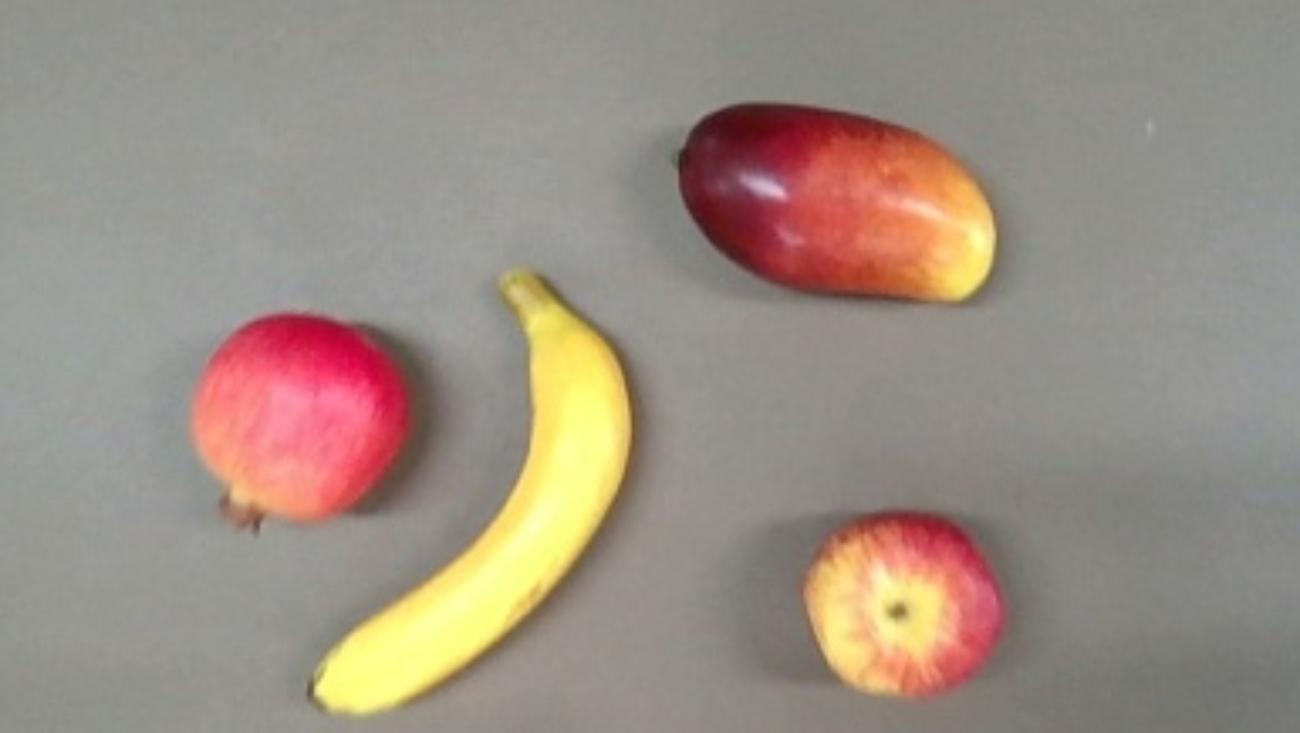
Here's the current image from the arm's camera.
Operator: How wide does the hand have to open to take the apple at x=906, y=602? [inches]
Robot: Maybe 2.8 inches.
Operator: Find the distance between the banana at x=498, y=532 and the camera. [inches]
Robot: It's 20.0 inches away.
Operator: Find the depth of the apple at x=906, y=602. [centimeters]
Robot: It's roughly 47.1 centimeters from the lens.
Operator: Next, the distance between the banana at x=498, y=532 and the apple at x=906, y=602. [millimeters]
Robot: It's about 158 millimeters.
